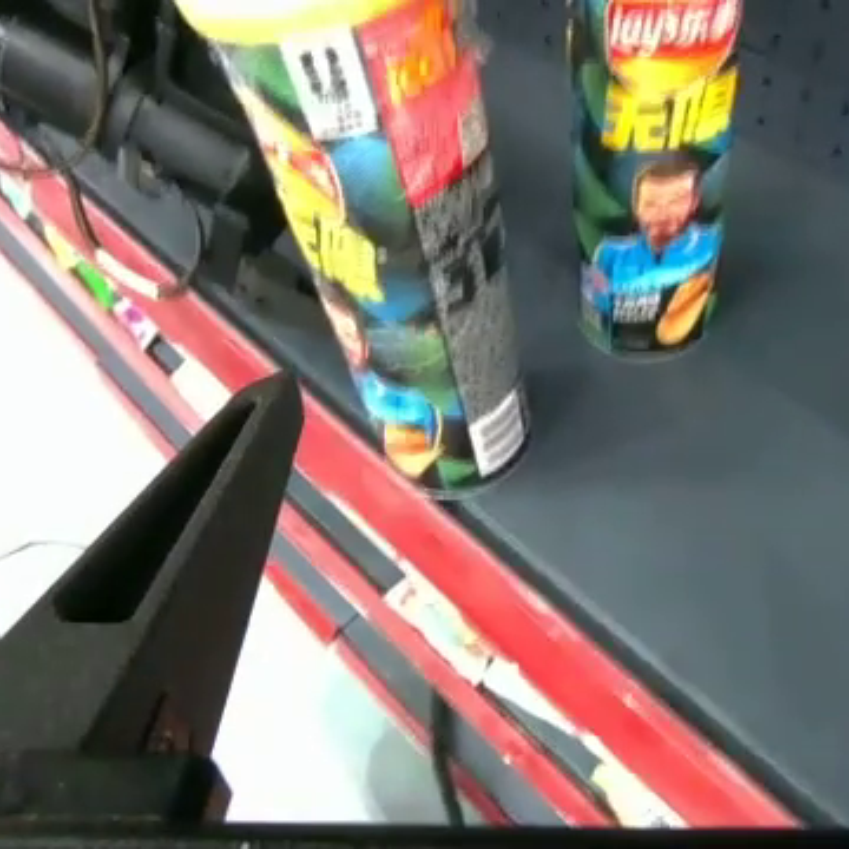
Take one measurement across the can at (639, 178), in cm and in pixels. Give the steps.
Actual size ≈ 5.5 cm
Edges: (574, 178), (725, 178)
Apparent size = 725 - 574 = 151 px
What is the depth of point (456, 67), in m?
0.193
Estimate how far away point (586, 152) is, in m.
0.278
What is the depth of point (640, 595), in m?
0.283
